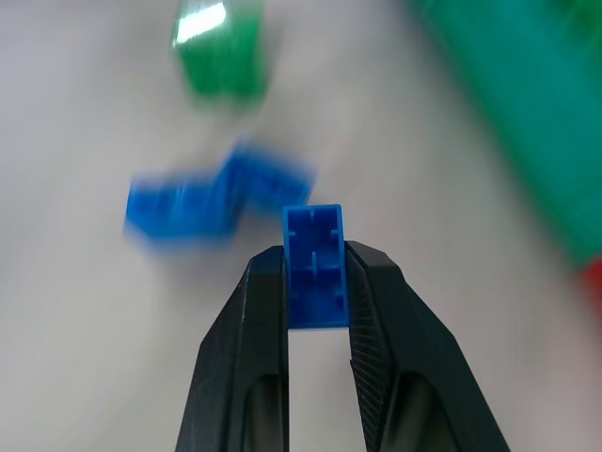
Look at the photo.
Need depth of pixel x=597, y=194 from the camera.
4 inches

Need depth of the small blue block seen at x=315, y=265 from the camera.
4 inches

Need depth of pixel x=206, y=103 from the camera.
7 inches

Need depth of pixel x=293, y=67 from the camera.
7 inches

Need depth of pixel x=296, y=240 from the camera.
4 inches

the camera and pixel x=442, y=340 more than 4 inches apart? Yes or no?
No

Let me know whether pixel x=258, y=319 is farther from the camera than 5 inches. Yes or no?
No

